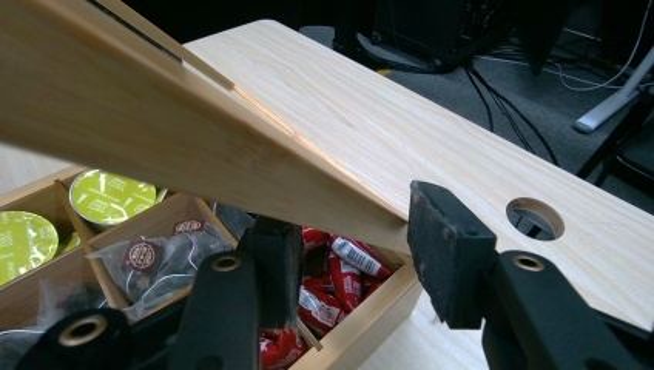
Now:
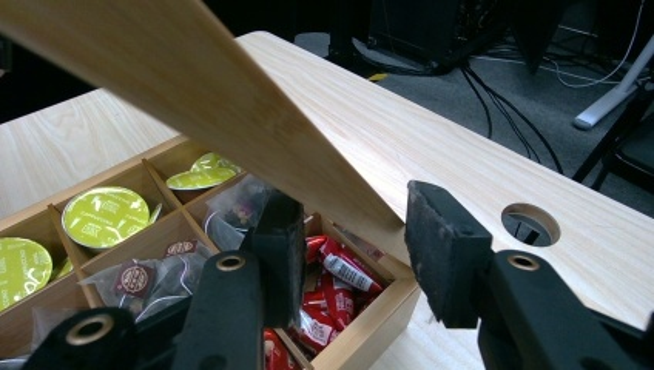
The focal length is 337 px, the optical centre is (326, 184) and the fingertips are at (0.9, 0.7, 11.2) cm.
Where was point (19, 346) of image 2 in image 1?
[25, 318]
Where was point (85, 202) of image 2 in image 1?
[92, 179]
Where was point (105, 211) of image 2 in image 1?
[112, 189]
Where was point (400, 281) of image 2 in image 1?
[408, 266]
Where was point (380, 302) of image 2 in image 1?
[388, 286]
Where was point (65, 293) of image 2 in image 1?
[72, 267]
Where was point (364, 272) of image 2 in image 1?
[373, 256]
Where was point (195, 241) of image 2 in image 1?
[202, 220]
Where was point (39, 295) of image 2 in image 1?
[44, 268]
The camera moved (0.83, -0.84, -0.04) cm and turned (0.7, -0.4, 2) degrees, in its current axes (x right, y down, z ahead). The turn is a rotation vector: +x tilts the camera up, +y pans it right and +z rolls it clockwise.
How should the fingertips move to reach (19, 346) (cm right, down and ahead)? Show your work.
Same point in image 1: (25, 318)
Lens distortion: small
With the camera's turn undone = (25, 318) rotated by (-0.7, 0.4, -2) degrees = (33, 332)
Parallax in x = 33 - 19 = 14 px
Pixels from centre = 33 - 326 = -293 px
Depth = (focal length * move right - pixels from centre * move ahead) / parallax = (337 * 0.83 - (-293) * (-0.04)) / 14 = (279.71 - 11.72) / 14 = 267.99 / 14 = 19.1 cm
Right of the camera = (x - centre x) * depth / focal length = (19 - 326) * 19.1 / 337 = -17.4 cm
Down from the camera = (y - centre y) * depth / focal length = (346 - 184) * 19.1 / 337 = 9.2 cm
From the fingertips = (right, down, depth) - fingertips = (-17.4, 9.2, 19.1) - (0.9, 0.7, 11.2) = (-18.3, 8.5, 7.9) cm
Would closing now pinch that exact spot? no
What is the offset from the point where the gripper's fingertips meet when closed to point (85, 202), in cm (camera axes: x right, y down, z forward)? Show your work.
Same point in image 1: (92, 179)
Lens distortion: small
With the camera's turn undone = (92, 179) rotated by (-0.7, 0.4, -2) degrees = (96, 191)
Parallax in x = 96 - 85 = 11 px
Pixels from centre = 96 - 326 = -230 px
Depth = (focal length * move right - pixels from centre * move ahead) / parallax = (337 * 0.83 - (-230) * (-0.04)) / 11 = (279.71 - 9.2) / 11 = 270.51 / 11 = 24.6 cm
Right of the camera: about -17.8 cm
Down from the camera: about 1.3 cm
From the fingertips = (right, down, depth) - fingertips = (-17.8, 1.3, 24.6) - (0.9, 0.7, 11.2) = (-18.7, 0.6, 13.4) cm
Would closing now pinch that exact spot? no
